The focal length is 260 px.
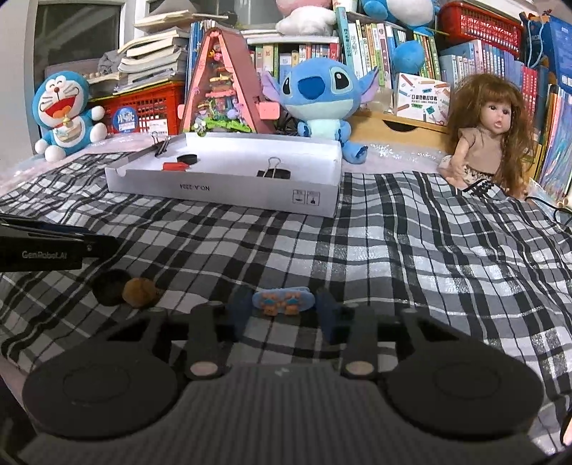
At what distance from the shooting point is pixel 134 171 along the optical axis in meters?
0.278

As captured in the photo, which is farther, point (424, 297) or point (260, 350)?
point (424, 297)

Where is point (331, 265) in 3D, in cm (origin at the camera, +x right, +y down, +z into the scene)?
(3.7, 2.9, 20.1)

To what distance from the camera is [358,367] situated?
0.057 meters

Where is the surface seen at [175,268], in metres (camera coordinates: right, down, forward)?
(-0.080, 0.031, 0.188)

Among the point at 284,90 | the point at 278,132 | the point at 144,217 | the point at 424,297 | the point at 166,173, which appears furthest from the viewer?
the point at 278,132

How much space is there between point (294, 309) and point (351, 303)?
41 millimetres

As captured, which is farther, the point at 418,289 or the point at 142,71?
the point at 142,71

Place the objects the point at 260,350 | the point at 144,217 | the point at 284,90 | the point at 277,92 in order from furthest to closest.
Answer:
the point at 277,92
the point at 284,90
the point at 144,217
the point at 260,350

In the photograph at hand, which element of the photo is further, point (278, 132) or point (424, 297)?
point (278, 132)

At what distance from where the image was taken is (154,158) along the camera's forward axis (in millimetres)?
393

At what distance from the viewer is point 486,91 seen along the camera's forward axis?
0.309 metres

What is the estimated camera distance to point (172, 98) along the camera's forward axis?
0.533 metres

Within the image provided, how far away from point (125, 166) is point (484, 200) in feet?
1.762

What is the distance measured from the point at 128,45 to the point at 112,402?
28.87 inches

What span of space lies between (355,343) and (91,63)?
0.979m

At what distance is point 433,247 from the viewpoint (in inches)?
8.88

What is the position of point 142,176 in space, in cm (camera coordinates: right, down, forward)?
(-16.5, -6.0, 28.0)

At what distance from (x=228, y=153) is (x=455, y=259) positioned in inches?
14.47

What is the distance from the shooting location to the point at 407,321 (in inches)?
2.98

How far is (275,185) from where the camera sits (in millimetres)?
254

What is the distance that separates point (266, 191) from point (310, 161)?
171 mm

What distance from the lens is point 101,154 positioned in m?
0.475
